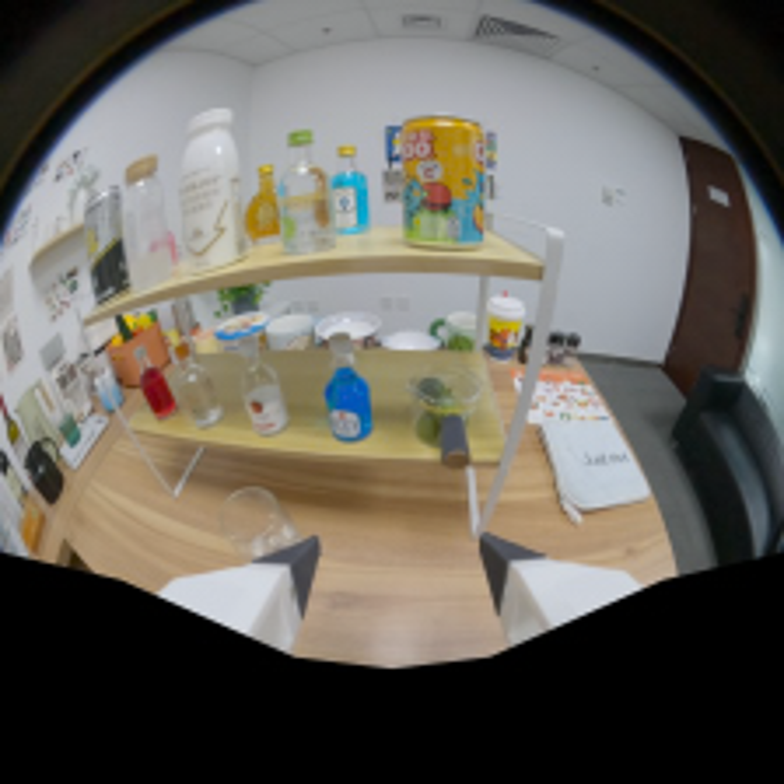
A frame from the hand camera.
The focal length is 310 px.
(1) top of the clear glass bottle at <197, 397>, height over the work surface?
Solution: 25.3 cm
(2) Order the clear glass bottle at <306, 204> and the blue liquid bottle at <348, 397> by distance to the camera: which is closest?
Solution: The clear glass bottle
